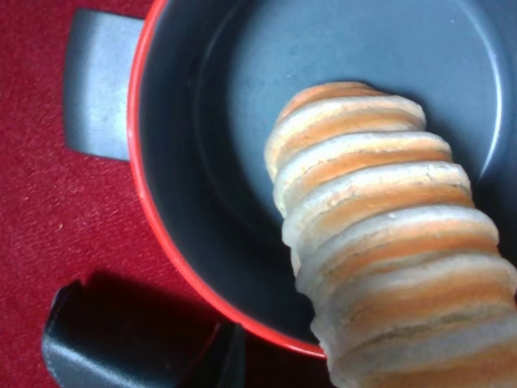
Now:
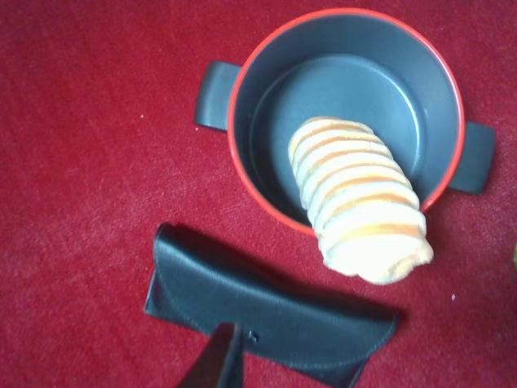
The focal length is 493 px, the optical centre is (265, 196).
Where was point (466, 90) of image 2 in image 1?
out of view
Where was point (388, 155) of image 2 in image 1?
[465, 193]
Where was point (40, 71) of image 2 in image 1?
out of view
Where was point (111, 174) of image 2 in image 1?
out of view
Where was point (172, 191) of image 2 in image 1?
[78, 219]
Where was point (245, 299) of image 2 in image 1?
out of view
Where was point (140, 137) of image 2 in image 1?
[3, 131]
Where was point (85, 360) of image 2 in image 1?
out of view
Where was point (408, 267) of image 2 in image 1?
out of view
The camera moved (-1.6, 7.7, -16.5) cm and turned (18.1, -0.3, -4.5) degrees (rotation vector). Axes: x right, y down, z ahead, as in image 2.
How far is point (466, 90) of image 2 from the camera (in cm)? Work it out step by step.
In image 1: out of view, so can't triangulate
Depth ≈ 37.5 cm
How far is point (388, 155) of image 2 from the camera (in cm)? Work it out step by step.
In image 1: (465, 193)
Lens distortion: small
With the camera's turn undone = (465, 193) rotated by (-18.1, 0.3, 4.5) degrees = (472, 371)
Parallax in y = 371 - 155 = 216 px
Pixels from centre = 371 - 196 = 175 px
Depth = (focal length · move down - pixels from centre · move ahead) / parallax = (493 · 7.7 - 175 · (-16.5)) / 216 = (3796.1 - (-2887.5)) / 216 = 6683.6 / 216 = 30.9 cm
